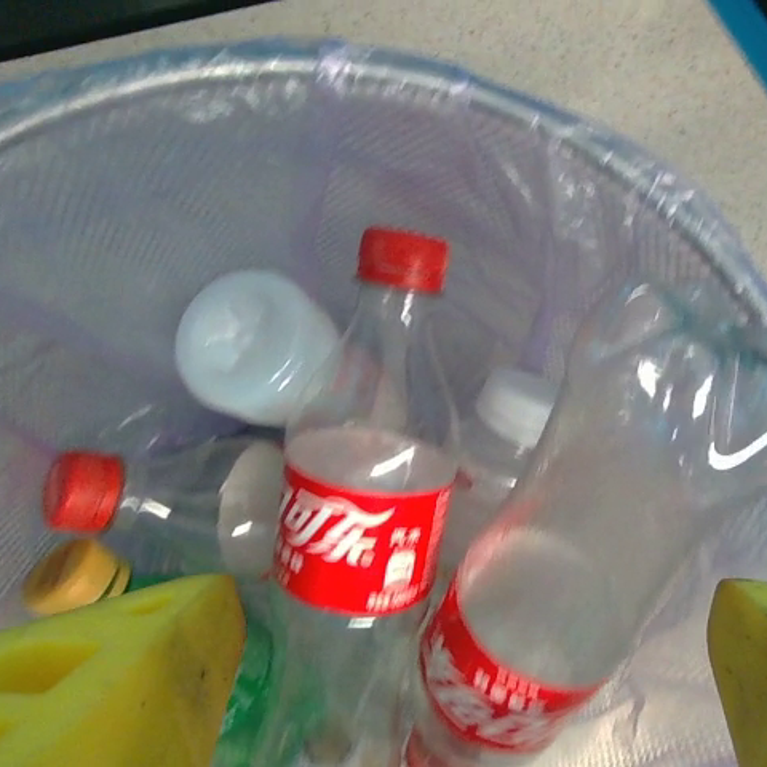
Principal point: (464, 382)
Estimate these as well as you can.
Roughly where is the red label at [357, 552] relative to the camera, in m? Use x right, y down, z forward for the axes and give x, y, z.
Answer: (-0.035, 0.055, 0.200)
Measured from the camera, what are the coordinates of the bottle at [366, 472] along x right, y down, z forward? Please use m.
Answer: (-0.032, 0.029, 0.201)
